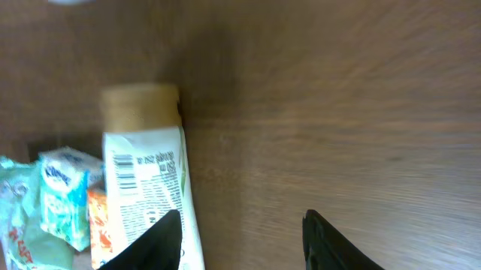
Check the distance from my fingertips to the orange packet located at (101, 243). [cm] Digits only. 15.4
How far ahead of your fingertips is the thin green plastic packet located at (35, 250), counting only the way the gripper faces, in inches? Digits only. 3.1
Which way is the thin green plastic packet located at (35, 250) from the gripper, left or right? left
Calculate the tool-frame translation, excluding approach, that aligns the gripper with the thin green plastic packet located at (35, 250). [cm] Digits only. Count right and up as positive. -18.0, -11.3
